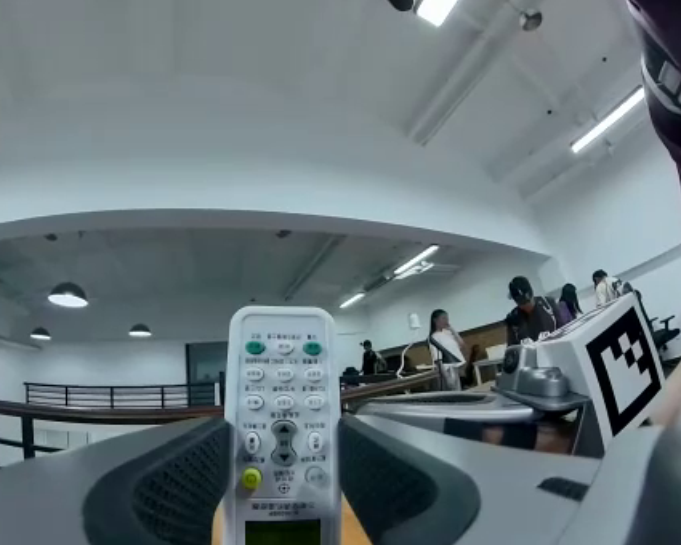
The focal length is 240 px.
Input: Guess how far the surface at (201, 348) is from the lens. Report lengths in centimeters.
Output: Somewhere near 614.3cm.
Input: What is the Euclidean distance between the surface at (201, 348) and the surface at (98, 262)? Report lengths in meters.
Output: Around 3.802m.
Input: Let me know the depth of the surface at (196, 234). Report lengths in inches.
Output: Estimated at 159.9in.
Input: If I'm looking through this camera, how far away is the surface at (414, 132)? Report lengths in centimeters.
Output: Somewhere near 323.1cm.
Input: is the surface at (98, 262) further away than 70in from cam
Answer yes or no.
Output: Yes.
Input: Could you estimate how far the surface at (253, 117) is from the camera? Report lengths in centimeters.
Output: Estimated at 218.5cm.
